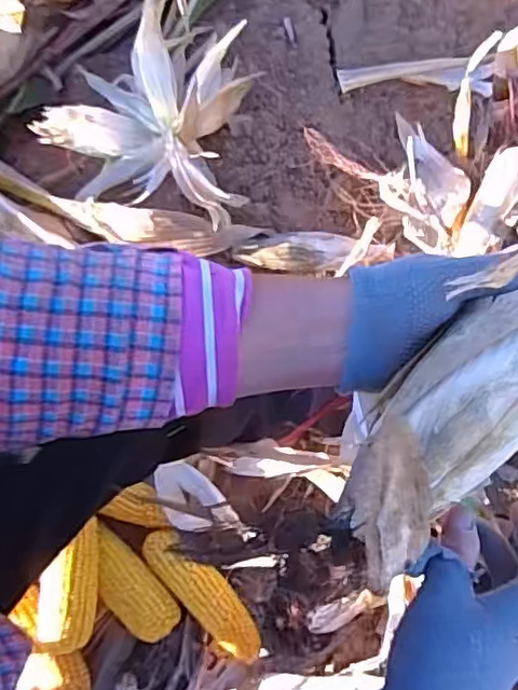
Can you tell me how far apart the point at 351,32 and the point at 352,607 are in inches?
31.50

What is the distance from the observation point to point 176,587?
0.758 m

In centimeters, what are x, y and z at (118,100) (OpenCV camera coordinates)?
(-18.5, -33.9, 97.0)

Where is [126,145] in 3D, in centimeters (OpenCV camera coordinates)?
(-16.6, -26.7, 92.8)

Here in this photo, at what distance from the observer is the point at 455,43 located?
91.9 centimetres

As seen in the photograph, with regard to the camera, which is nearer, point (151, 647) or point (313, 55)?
point (151, 647)

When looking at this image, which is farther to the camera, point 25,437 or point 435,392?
point 25,437

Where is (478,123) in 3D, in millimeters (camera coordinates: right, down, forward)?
(316, -315, 891)

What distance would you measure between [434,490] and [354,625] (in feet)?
1.643

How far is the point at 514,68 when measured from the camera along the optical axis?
2.650 feet

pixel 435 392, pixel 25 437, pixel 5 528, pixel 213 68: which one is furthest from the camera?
pixel 213 68

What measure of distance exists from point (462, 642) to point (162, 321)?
8.81 inches

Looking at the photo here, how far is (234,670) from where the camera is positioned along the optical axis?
74.3 centimetres

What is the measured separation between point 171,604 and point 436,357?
1.820 feet

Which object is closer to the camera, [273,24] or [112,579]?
[112,579]

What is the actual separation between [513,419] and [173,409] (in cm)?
17.4

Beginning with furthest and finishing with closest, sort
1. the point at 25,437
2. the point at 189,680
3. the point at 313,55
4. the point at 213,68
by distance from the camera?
the point at 313,55 → the point at 213,68 → the point at 189,680 → the point at 25,437

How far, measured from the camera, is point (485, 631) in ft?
1.044

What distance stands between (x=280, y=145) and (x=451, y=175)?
24.5 centimetres

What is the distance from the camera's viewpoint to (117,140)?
92.5 centimetres

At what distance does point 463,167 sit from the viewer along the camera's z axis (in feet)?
2.961

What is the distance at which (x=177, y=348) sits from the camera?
0.333 m

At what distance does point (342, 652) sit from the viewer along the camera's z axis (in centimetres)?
72.5
